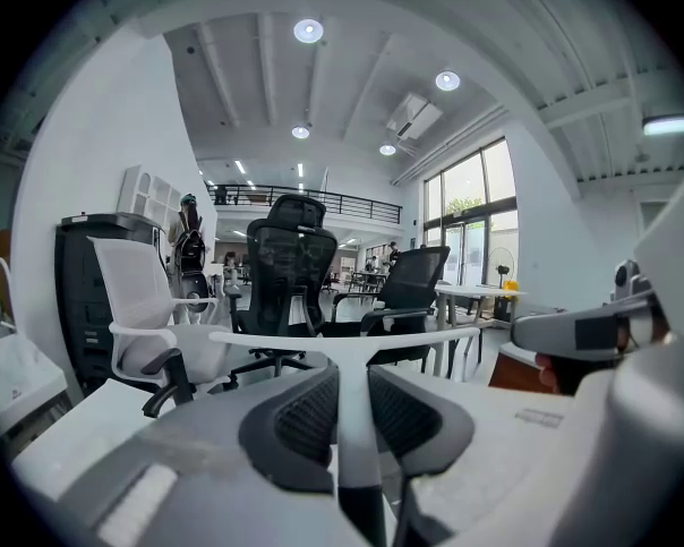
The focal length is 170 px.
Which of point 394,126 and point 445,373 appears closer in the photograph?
point 445,373

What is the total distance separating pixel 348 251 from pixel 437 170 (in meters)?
4.082

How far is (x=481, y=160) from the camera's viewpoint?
3.064m

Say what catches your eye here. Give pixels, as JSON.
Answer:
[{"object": "straight handle", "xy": [351, 438]}]

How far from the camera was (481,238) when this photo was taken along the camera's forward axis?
3.401 meters

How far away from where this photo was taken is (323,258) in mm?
961

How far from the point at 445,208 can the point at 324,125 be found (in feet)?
14.806

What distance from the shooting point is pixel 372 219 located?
222.76 inches

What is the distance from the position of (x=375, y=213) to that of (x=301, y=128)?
3.510 metres

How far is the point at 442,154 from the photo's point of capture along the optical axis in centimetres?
388.1

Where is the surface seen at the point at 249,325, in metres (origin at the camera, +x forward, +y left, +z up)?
(0.798, 0.475, -0.265)

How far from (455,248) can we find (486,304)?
199.2 cm

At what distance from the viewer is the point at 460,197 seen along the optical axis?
394.8 centimetres

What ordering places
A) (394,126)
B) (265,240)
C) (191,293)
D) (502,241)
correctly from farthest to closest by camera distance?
(394,126)
(502,241)
(191,293)
(265,240)

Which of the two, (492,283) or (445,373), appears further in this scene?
(492,283)

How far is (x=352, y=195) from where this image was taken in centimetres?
554.1

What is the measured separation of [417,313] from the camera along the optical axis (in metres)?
0.691

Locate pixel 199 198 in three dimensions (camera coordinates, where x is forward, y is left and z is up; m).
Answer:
(2.866, 2.985, 1.589)
